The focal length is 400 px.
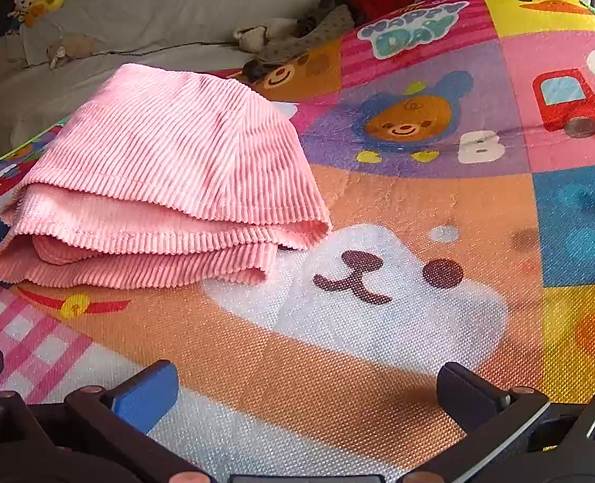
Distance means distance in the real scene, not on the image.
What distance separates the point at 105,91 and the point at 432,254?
0.795ft

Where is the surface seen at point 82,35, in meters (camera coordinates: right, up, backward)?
(-0.898, 0.882, -1.326)

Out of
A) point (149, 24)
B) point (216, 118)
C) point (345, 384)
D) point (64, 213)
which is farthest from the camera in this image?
point (149, 24)

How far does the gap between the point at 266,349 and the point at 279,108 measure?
0.962 feet

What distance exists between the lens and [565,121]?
0.243 m

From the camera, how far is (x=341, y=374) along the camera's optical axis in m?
0.153

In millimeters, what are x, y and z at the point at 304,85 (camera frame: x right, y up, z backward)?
(8, 197, -474)

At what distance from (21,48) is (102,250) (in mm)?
2237

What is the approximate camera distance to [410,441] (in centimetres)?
12.7

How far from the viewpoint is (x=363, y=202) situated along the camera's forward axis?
254 mm

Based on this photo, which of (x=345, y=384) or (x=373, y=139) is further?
(x=373, y=139)

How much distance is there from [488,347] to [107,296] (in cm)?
18.6

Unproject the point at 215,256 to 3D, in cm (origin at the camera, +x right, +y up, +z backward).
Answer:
(-4.1, -0.7, -19.7)

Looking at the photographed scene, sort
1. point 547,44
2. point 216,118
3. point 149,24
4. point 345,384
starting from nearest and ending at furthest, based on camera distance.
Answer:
point 345,384 → point 216,118 → point 547,44 → point 149,24

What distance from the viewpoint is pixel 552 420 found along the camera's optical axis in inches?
2.78

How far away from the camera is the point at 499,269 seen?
185 mm

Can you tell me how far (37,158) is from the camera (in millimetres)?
349

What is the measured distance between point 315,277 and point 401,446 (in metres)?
0.095

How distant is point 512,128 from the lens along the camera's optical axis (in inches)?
10.70

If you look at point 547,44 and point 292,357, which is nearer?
point 292,357

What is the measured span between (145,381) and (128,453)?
0.049 metres

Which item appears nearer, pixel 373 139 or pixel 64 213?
pixel 64 213

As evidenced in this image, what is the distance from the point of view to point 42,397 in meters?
0.139
